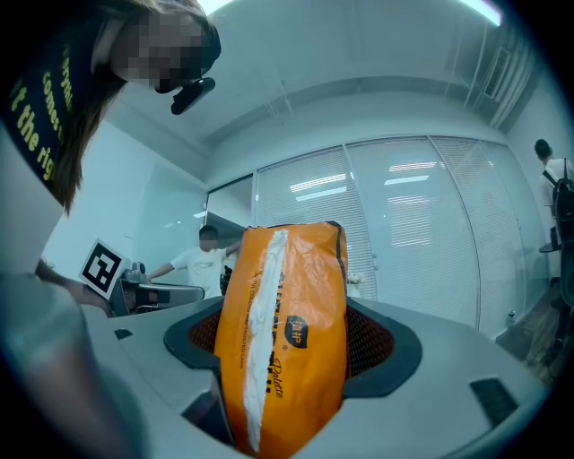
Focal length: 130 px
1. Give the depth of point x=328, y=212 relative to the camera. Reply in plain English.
The depth is 47.2 inches.
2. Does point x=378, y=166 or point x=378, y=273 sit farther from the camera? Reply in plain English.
Point x=378, y=166 is farther.
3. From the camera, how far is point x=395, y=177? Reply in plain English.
40.8 inches, roughly.
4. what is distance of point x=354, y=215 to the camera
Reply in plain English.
About 43.6 inches.
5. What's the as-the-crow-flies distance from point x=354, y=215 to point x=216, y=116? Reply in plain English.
They're about 92.9 inches apart.
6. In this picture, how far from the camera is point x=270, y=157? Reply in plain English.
The camera is 61.6 inches from point x=270, y=157.
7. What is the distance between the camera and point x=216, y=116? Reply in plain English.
Close to 61.3 inches.
